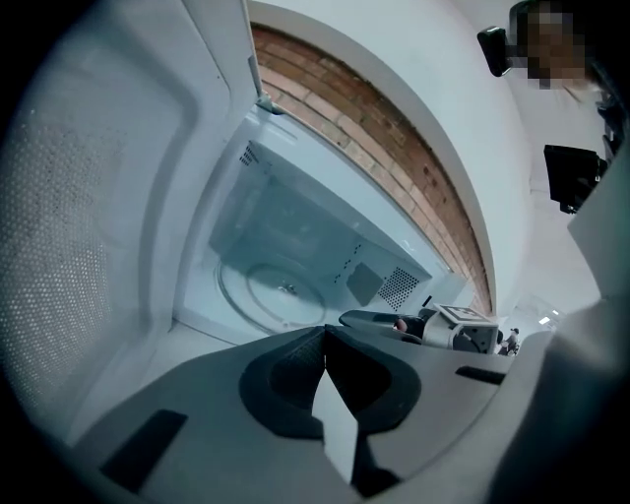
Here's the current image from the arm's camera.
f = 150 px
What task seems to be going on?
Using or reaching into a microwave
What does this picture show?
A wide-angle view past a gripper with dark fingertips into an open, empty white microwave, with a strip of brick wall behind it.
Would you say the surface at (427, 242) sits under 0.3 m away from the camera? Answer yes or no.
yes
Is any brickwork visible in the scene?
Yes, there is brickwork visible.
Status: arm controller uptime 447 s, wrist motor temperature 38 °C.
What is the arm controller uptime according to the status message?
447 s
